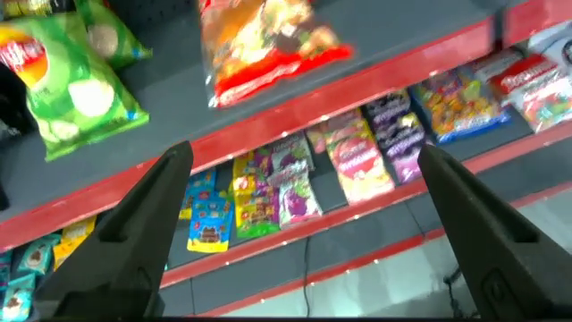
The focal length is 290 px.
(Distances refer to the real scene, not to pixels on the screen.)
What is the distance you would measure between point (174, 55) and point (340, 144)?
1.409 ft

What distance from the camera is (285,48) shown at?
35.1 centimetres

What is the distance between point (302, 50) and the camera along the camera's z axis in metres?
0.355

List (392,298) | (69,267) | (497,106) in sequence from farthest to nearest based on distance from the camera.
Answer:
(392,298), (497,106), (69,267)

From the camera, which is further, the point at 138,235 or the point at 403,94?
the point at 403,94

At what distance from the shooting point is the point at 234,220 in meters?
0.770

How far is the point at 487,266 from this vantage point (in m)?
0.086

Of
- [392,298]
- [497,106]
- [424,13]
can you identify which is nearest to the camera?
[424,13]

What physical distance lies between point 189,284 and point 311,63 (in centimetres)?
102.5

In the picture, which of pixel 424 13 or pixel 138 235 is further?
pixel 424 13

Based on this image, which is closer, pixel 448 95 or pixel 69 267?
pixel 69 267

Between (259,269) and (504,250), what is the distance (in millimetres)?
1061

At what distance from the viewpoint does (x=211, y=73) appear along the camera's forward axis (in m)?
0.384

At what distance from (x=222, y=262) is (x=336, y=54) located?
61.2 cm

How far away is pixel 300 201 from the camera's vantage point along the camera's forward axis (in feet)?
2.376

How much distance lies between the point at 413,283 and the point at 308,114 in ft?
2.967

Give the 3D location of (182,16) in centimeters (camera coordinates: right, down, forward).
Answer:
(-18.3, -26.9, 53.2)

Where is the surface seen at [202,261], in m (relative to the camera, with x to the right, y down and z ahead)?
(-0.209, 0.240, 0.758)

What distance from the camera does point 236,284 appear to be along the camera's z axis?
1.067 meters

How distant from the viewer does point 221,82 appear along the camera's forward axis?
38.0 centimetres

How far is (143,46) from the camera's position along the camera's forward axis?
52.2 centimetres

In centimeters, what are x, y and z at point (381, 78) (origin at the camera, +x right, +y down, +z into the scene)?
(11.5, -10.6, 35.6)

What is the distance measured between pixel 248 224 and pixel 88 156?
15.50 inches
